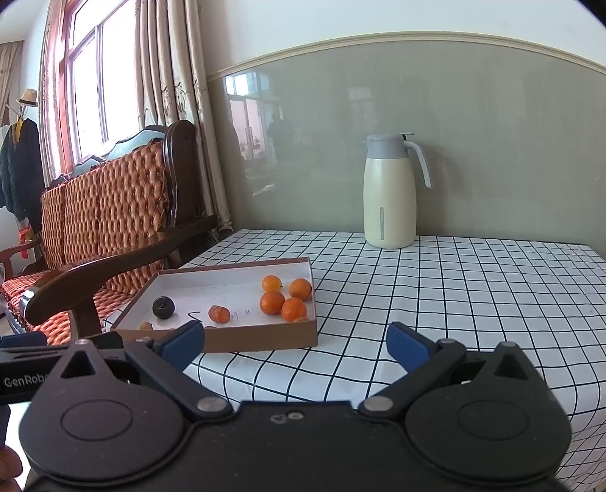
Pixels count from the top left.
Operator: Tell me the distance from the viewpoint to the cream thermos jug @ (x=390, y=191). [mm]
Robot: The distance between the camera and the cream thermos jug @ (x=390, y=191) comes out to 612 mm.
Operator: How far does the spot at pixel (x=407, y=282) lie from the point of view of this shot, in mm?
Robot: Seen from the camera, the spot at pixel (x=407, y=282) lies at a depth of 511 mm.
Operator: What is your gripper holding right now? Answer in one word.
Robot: Nothing
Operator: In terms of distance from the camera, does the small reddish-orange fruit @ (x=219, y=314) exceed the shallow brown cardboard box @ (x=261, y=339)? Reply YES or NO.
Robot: YES
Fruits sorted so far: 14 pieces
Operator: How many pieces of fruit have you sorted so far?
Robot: I have sorted 14 pieces of fruit so far.
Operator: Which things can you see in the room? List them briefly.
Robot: Sofa, table, jug, shallow box, oranges, curtains, window
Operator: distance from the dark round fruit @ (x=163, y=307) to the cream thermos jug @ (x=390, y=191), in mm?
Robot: The cream thermos jug @ (x=390, y=191) lies at a distance from the dark round fruit @ (x=163, y=307) of about 536 mm.
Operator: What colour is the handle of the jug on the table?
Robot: The jug's handle is grey.
